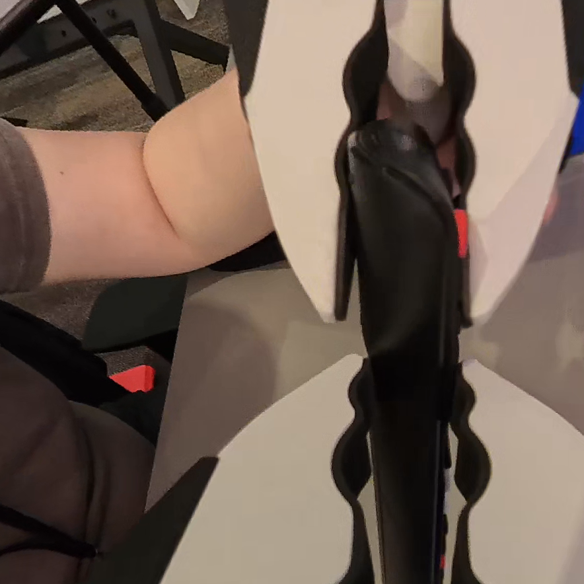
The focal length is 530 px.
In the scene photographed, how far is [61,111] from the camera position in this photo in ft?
9.068

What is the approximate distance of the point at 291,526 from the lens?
3.07 inches

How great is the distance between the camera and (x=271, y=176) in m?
0.129

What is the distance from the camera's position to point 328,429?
0.100 meters

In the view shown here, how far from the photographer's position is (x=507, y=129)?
11.8cm

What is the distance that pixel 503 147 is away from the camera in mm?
116

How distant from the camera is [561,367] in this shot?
288mm

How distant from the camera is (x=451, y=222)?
4.07 inches

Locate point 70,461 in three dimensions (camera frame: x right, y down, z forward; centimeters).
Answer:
(-16.3, 13.4, 44.0)

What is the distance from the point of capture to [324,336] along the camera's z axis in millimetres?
394
